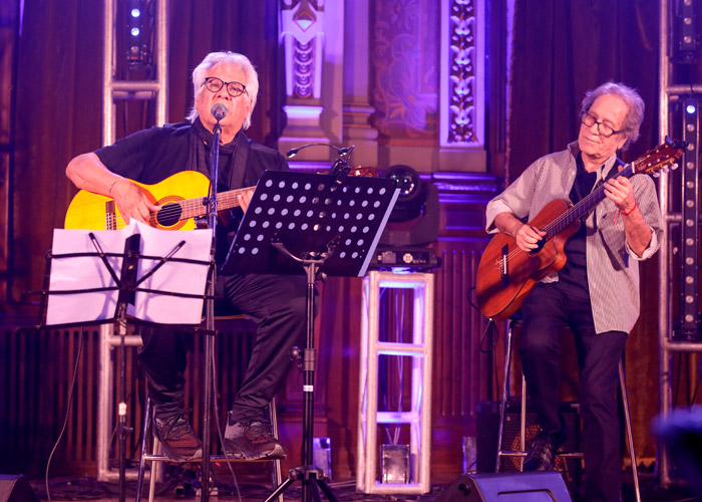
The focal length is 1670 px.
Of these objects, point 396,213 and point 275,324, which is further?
point 396,213

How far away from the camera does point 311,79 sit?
8.62 metres

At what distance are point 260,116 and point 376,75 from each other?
2.77ft

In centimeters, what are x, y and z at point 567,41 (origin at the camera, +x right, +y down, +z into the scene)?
(113, -110, 878)

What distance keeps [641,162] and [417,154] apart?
2.80m

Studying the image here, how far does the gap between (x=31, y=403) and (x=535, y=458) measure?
9.19ft

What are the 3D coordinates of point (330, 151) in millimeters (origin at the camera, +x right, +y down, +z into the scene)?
(-107, -518, 8687)

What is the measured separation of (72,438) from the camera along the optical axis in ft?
26.9

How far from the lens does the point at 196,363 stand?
27.0ft

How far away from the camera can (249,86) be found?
6.86 metres

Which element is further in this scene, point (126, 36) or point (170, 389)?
point (126, 36)

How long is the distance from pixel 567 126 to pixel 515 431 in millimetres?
2087

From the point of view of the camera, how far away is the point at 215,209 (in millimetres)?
5266

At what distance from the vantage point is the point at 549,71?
8.70 meters

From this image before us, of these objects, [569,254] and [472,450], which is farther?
[472,450]

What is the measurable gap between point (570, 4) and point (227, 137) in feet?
8.59

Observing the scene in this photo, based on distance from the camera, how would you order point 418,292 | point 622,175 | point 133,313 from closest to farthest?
point 133,313, point 622,175, point 418,292

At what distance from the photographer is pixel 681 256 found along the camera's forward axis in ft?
25.8

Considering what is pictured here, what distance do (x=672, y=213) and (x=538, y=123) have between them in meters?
1.03

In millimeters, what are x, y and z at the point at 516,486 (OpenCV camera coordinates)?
(461, 653, 4648)

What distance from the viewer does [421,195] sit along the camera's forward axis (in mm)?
7746

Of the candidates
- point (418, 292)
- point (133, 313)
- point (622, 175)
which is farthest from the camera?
point (418, 292)

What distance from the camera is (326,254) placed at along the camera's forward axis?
5379 mm
